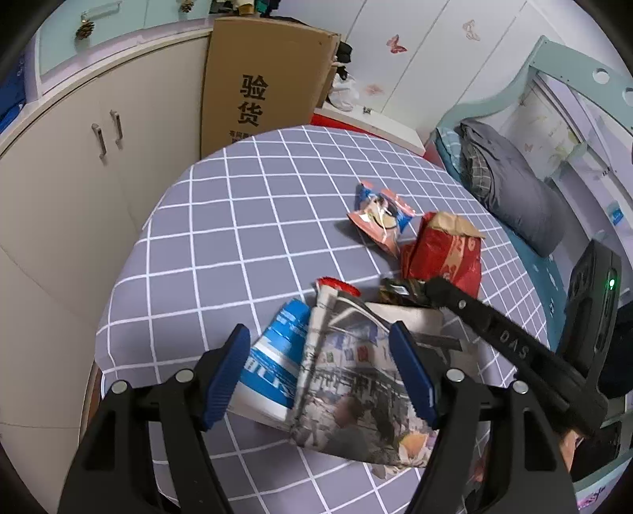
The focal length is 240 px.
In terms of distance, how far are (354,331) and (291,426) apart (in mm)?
63

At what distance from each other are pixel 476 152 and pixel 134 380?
4.807 feet

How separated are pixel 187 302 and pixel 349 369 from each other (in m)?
0.117

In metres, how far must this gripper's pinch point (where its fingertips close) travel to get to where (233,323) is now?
0.064

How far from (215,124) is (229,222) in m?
0.913

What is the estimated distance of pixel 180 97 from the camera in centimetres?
60.3

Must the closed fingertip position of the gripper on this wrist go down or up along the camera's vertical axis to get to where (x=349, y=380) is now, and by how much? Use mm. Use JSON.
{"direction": "down", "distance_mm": 22}

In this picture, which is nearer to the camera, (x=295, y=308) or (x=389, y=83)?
(x=295, y=308)

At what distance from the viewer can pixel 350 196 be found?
0.860 feet

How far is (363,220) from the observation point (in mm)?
219

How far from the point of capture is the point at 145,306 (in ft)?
0.457

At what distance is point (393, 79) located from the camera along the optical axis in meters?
1.112

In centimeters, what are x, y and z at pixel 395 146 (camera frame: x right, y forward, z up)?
(13.6, 37.7, 20.7)

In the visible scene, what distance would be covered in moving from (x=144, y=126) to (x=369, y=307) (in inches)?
31.32

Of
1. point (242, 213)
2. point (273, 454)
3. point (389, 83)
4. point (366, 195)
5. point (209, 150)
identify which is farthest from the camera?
point (389, 83)

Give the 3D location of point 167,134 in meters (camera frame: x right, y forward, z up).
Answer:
(-0.539, 0.651, 0.461)

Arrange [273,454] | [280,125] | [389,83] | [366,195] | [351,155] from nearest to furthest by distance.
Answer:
[273,454] < [366,195] < [351,155] < [280,125] < [389,83]

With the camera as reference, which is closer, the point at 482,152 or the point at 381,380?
the point at 381,380

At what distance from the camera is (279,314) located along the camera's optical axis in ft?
0.526

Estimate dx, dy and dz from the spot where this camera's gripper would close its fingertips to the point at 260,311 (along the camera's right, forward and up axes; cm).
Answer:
(-4.1, 3.6, 0.1)

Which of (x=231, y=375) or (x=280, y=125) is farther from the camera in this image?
(x=280, y=125)

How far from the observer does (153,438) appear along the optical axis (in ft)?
0.316

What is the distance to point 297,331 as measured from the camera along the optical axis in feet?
0.518

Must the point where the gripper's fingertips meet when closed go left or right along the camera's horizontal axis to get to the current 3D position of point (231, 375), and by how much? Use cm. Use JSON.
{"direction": "left", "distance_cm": 3.4}

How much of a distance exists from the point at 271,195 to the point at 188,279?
114mm

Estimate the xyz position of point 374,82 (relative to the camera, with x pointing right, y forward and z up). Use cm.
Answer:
(33.8, 114.9, 111.0)

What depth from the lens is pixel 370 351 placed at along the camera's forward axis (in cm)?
12.8
